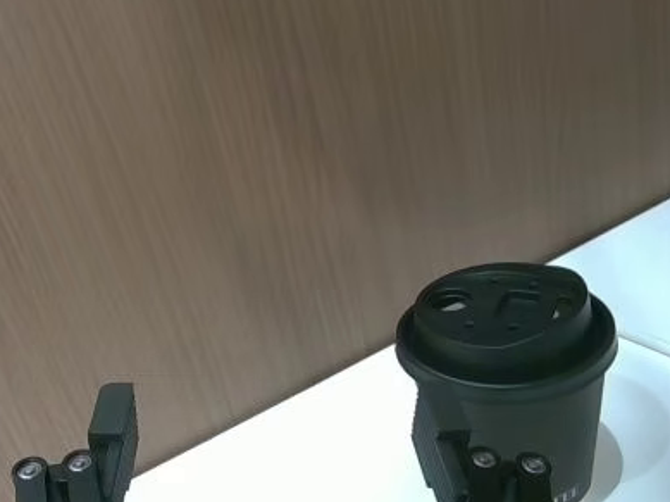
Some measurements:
Operator: Depth estimate for the spot at (340, 471), please.
Options: 7.8 inches | 15.0 inches
Robot: 15.0 inches
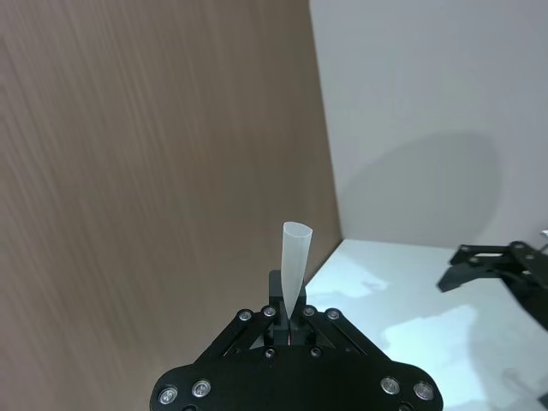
Operator: Depth estimate for the spot at (101, 154), please.
Options: 13.2 inches | 27.3 inches
Robot: 13.2 inches
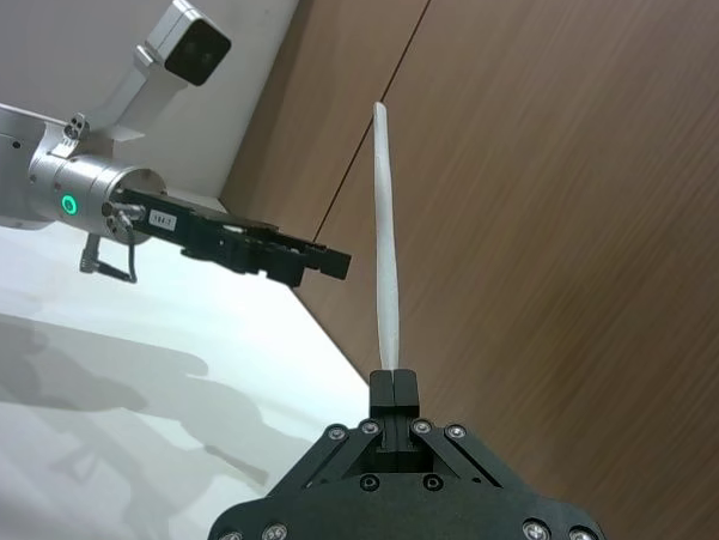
Operator: Depth estimate for the spot at (152, 266), please.
Options: 14.4 inches | 25.5 inches
Robot: 25.5 inches
